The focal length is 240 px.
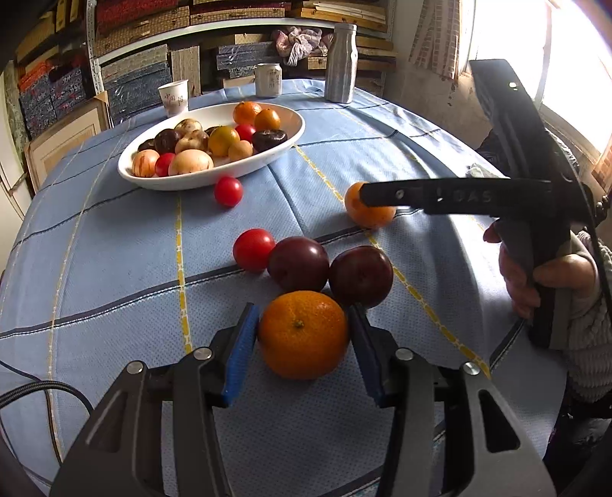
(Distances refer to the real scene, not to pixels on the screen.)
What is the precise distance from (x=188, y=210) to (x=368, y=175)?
20.3cm

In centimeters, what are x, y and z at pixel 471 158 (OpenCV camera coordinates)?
(31.1, -17.3, 32.7)

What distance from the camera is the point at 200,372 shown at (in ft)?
0.212

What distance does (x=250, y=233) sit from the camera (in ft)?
0.521

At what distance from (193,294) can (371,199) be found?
147mm

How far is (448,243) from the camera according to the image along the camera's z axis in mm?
190

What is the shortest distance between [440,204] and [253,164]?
0.169 metres

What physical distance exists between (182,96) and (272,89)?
0.696 feet

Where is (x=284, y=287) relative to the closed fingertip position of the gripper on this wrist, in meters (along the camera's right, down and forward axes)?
(-0.011, -0.013, 0.012)

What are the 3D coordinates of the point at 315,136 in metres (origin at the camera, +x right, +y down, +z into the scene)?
(0.020, -0.174, 0.324)

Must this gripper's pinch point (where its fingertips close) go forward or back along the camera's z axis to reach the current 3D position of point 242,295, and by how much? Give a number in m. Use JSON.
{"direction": "forward", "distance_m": 0.026}

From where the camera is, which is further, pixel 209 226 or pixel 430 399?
pixel 209 226

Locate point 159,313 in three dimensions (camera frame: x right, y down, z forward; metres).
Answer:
(-0.102, 0.044, 0.142)

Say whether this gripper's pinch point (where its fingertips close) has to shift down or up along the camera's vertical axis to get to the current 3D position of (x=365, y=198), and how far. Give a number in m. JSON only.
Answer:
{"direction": "up", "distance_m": 0.075}

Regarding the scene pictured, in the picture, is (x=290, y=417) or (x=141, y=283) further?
(x=141, y=283)

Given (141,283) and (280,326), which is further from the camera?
(141,283)

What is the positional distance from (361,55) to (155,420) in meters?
1.740

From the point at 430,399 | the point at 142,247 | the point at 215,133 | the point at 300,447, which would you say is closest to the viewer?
the point at 430,399

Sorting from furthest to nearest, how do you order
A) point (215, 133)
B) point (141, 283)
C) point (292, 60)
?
1. point (292, 60)
2. point (215, 133)
3. point (141, 283)

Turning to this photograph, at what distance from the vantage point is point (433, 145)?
1.148ft

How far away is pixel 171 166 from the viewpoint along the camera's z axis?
0.187 metres

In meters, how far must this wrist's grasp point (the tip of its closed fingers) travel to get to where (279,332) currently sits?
0.031

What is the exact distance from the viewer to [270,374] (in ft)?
0.400

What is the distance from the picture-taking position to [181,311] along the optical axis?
145 mm

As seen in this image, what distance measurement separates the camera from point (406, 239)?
19.5cm

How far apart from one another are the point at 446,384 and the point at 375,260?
0.261 ft

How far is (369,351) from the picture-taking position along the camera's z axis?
0.079 m
